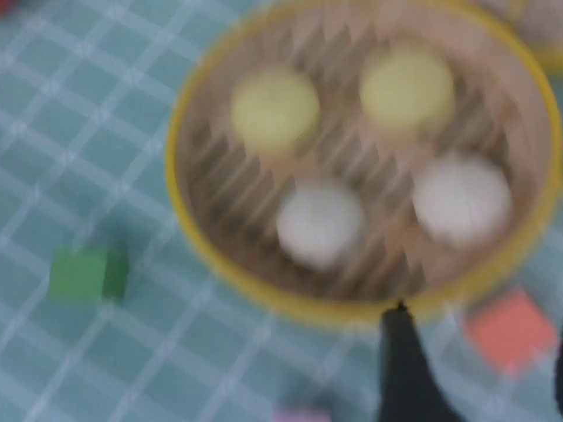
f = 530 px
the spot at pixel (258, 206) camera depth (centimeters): 35.8
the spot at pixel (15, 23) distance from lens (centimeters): 54.8
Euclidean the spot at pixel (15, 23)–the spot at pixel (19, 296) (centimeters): 29.2
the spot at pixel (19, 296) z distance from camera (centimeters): 43.1
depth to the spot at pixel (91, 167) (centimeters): 45.9
